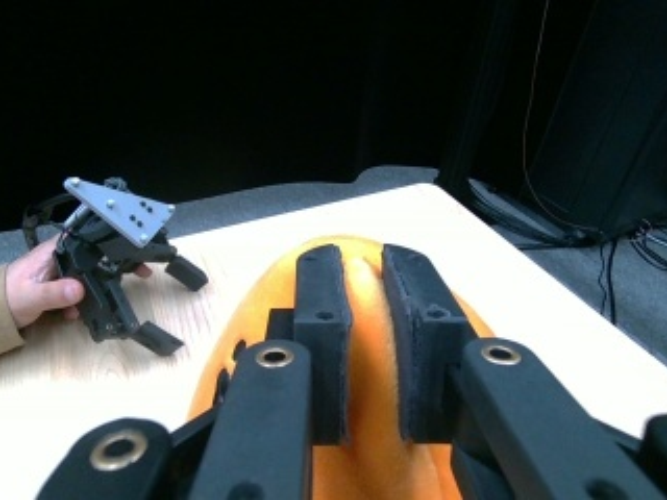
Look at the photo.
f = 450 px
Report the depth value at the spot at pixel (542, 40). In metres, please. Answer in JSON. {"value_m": 1.36}
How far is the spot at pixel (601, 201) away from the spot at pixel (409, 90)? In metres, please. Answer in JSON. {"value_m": 0.73}
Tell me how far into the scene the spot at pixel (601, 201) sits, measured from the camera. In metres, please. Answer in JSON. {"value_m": 1.49}
